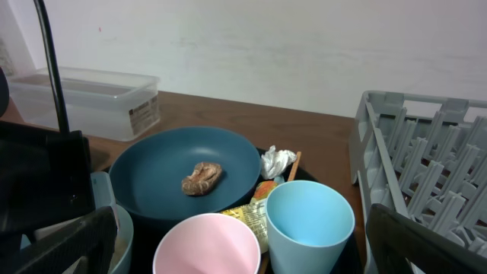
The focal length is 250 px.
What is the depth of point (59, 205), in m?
0.15
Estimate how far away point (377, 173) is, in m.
0.28
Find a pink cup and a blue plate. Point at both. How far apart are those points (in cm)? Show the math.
Pink cup: pixel (208, 246), depth ≈ 21.4 cm
Blue plate: pixel (149, 170), depth ≈ 38.0 cm
Difference across the image ≈ 12.1 cm
Depth difference = 38.0 - 21.4 = 16.6 cm
Straight-line distance = √(difference across the image² + depth difference²) = √(12.1² + 16.6²) = 20.5 cm
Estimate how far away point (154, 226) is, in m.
0.26
